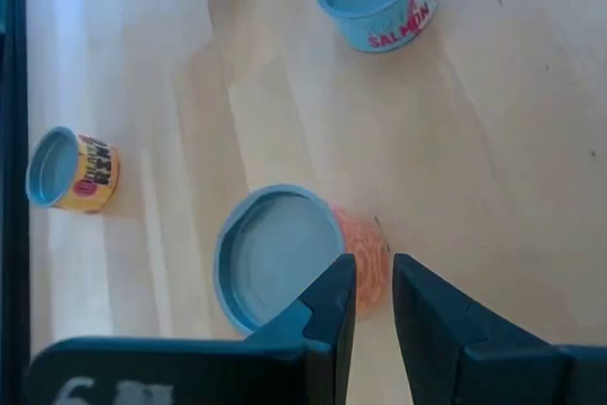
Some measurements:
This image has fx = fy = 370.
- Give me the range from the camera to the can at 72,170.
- About 28.0 centimeters.
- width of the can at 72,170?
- About 7.5 centimeters.
